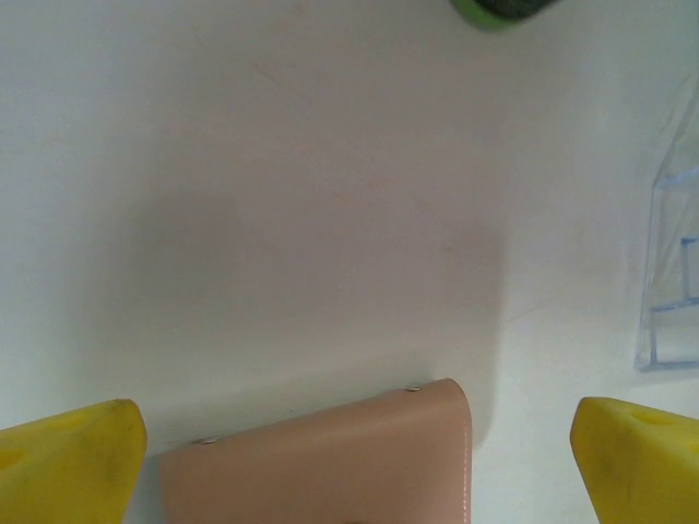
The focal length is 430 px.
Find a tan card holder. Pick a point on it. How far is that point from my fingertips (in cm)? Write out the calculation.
Where the fingertips would meet: pixel (357, 421), depth ≈ 9.4 cm
Tan card holder: pixel (384, 459), depth ≈ 15.7 cm
Ahead = object depth - fingertip depth = 15.7 - 9.4 = 6.3 cm
Right of the fingertips ≈ 1.1 cm
Down from the fingertips ≈ 3.8 cm
Distance = √(ahead² + right² + down²) = √(6.3² + 1.1² + 3.8²) = 7.4 cm
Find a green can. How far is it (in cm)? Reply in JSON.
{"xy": [494, 15], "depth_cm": 15.7}
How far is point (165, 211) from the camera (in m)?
0.134
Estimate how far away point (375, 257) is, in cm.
16.1
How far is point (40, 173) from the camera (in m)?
0.122
